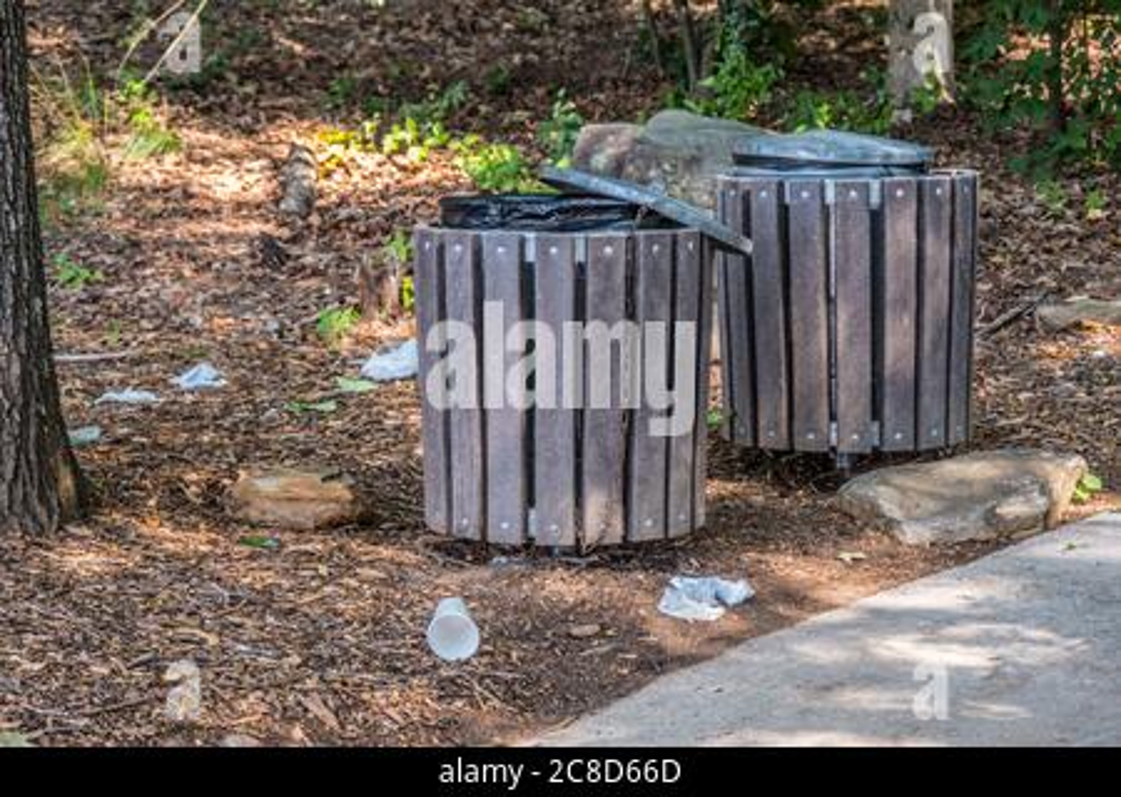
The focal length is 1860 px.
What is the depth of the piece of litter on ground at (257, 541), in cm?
554.3
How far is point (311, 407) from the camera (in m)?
7.488
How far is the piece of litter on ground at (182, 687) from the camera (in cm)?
419.1
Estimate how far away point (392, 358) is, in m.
8.016
